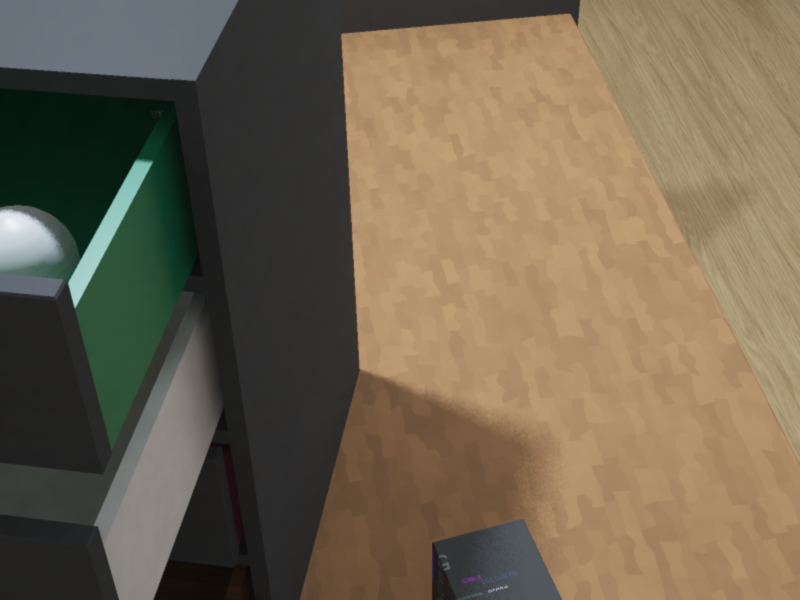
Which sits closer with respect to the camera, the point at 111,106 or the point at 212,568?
the point at 111,106

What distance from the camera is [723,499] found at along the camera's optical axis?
3.183 ft

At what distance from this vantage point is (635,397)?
3.459 ft

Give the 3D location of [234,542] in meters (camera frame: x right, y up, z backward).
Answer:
(-0.103, -0.150, -0.767)

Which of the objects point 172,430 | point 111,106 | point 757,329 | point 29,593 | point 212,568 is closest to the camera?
point 29,593

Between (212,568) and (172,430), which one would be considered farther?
(212,568)

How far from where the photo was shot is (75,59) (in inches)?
22.28

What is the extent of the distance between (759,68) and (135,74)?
237.8cm

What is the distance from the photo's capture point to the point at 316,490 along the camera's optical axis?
93.3 cm

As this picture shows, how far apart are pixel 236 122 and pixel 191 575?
41.5 cm

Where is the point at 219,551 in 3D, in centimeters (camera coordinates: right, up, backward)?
(-11.2, -15.5, -76.4)

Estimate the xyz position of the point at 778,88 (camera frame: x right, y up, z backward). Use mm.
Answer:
(812, 454, -2653)

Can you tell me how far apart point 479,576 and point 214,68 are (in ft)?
1.335

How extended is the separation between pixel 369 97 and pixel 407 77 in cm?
6.1

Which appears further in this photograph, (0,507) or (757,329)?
(757,329)

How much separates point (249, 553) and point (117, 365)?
0.904 feet

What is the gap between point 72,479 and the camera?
2.220 feet

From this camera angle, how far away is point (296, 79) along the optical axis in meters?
0.743

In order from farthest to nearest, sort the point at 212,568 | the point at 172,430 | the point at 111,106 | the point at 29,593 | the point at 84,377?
the point at 212,568, the point at 111,106, the point at 172,430, the point at 29,593, the point at 84,377

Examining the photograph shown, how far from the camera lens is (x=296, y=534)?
872mm

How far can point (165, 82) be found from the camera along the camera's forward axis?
55.3 centimetres

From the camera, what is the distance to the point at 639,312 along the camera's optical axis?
44.67 inches

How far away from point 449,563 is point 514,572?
1.72 inches
